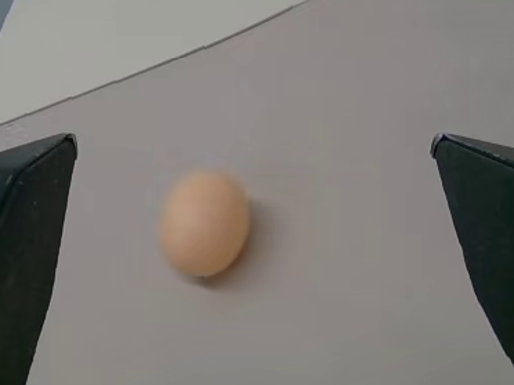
Prompt: From this photo, how wide is the egg (cm)? No need to be exact.
Response: 5 centimetres.

Prompt: Distance of the egg from the lens (cm)? No need to be exact.
Response: 23 centimetres.

